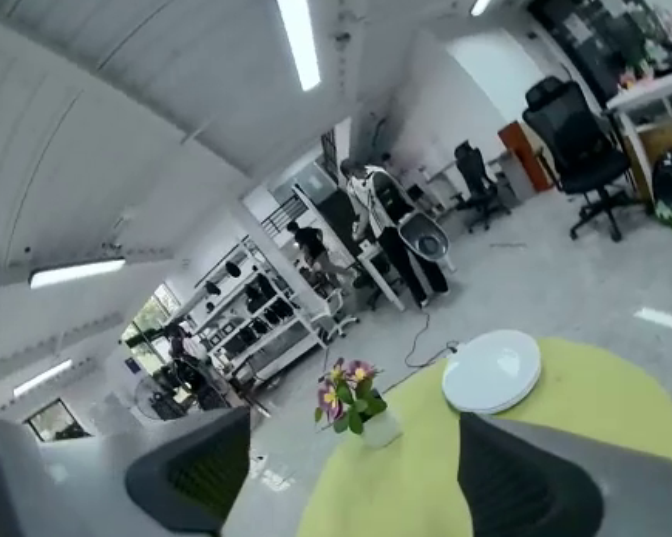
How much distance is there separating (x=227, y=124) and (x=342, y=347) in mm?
2929

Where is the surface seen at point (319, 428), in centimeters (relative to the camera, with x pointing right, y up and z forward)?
(-14.3, -120.1, 152.3)

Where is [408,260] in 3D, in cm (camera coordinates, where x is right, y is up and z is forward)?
(68.7, 8.9, 217.1)

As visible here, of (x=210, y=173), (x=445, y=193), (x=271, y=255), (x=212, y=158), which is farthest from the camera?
(x=445, y=193)

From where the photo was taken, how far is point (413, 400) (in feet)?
1.149

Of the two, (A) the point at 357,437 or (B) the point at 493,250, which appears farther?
(B) the point at 493,250

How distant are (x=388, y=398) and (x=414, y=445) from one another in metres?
0.134

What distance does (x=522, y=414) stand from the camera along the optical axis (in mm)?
194

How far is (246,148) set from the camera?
9.958 feet

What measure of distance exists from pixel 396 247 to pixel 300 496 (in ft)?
6.739

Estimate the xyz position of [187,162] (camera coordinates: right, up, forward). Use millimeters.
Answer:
(-1682, 1240, 2391)

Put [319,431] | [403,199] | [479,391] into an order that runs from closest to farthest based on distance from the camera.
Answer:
[479,391] < [319,431] < [403,199]

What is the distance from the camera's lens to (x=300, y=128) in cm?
342.4

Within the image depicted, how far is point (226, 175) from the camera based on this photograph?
3.169 meters

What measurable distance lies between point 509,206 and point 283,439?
12.944ft

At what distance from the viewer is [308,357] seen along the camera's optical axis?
129.62 inches

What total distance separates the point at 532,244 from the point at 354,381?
7.290 feet

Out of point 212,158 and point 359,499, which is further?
point 212,158

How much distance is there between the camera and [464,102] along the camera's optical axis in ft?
9.391

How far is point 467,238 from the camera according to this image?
3.045 m

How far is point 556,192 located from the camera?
211.3 centimetres

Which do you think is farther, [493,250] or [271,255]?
[271,255]

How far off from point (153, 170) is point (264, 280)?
1.842 meters
